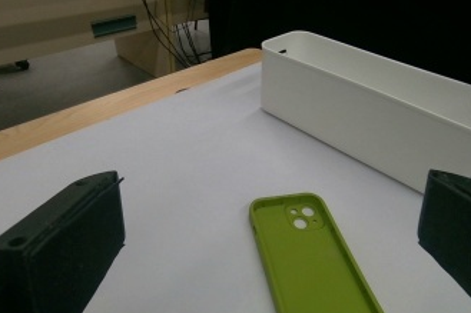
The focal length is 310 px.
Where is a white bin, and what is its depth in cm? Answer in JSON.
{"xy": [413, 122], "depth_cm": 30.0}
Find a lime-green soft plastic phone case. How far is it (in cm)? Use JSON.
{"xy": [325, 302], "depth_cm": 23.8}
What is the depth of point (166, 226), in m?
0.288
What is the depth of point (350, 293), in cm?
24.3
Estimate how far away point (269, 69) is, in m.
0.394
